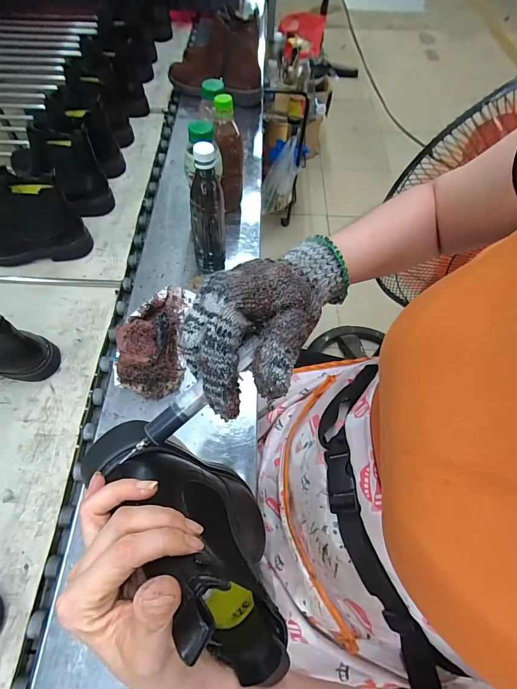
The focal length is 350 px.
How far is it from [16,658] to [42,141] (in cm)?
77.8

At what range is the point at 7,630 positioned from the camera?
388 mm

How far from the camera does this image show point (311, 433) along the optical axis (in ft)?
1.288

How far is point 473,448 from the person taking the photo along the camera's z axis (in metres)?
0.188

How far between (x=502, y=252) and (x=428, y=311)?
0.183 ft

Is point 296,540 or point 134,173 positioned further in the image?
point 134,173

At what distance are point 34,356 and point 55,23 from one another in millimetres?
1339

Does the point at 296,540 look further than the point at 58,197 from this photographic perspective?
No

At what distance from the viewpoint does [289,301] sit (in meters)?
0.245

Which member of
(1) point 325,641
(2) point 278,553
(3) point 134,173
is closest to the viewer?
(1) point 325,641

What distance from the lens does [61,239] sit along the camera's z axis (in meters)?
0.631

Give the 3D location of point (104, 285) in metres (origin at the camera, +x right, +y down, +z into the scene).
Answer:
(-0.297, -0.114, 0.644)

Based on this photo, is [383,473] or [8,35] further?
[8,35]

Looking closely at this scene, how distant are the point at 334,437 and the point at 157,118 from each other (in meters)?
0.993

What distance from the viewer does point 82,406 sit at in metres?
0.527

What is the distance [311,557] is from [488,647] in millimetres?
217

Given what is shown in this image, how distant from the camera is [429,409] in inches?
8.31

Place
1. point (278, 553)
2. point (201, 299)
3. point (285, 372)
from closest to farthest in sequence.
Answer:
point (285, 372) → point (201, 299) → point (278, 553)

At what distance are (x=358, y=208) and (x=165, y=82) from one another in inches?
44.50

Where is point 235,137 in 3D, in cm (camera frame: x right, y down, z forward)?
(-4.3, -36.2, 60.1)

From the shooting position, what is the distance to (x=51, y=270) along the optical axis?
2.145 feet

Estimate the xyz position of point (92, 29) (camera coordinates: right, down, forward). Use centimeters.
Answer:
(-57.4, -107.8, 114.2)

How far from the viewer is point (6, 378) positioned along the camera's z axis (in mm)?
537
